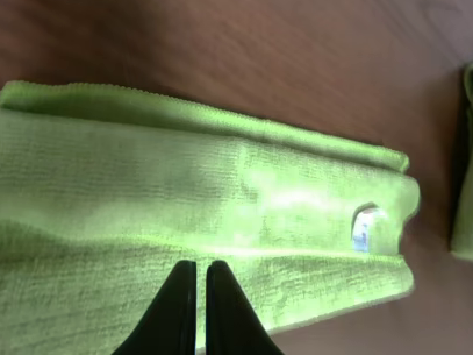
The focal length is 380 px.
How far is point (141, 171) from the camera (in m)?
0.166
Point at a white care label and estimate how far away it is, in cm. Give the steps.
Position in the image: (365, 219)
Edge pixels: (355, 249), (371, 208)
Size in pixels = √((371 − 355)² + (249 − 208)²) = 44 px
True size ≈ 3.3 cm
Distance from the camera = focal length × true size / size in pixels = 380 × 3.3 / 44 = 28.5 cm
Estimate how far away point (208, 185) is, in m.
0.186
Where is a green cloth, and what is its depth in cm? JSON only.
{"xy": [112, 180], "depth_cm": 15.8}
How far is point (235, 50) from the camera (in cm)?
23.1
